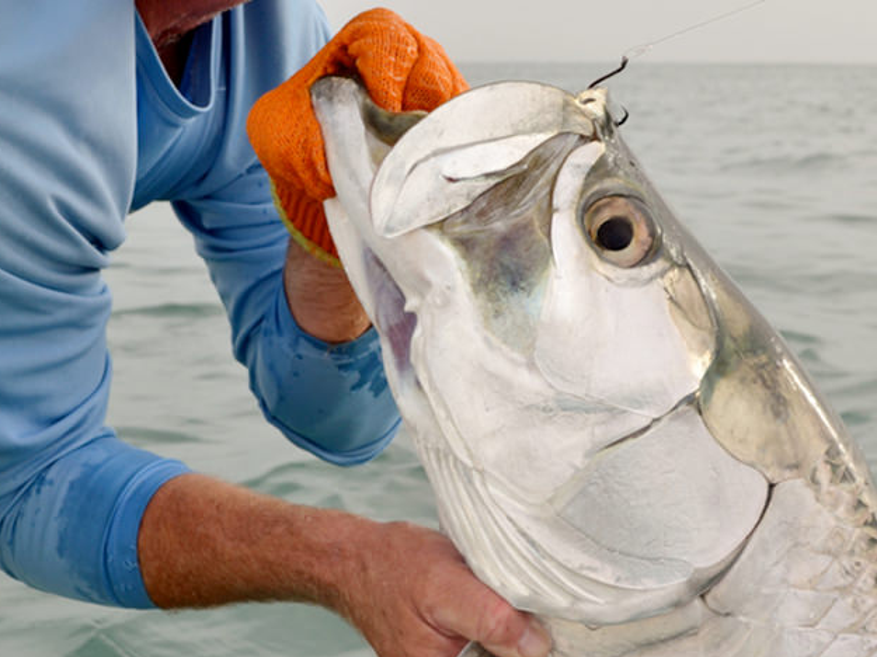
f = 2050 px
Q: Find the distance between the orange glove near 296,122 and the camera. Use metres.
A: Its depth is about 1.171 m.
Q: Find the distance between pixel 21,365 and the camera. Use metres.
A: Its depth is about 1.429 m.
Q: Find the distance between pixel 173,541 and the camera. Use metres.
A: Its depth is about 1.460 m.
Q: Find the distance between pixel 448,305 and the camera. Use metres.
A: Its depth is about 1.057 m.
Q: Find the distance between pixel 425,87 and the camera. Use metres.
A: Its depth is about 1.148 m.
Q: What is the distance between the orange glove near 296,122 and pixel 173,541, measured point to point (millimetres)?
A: It's about 396 mm.
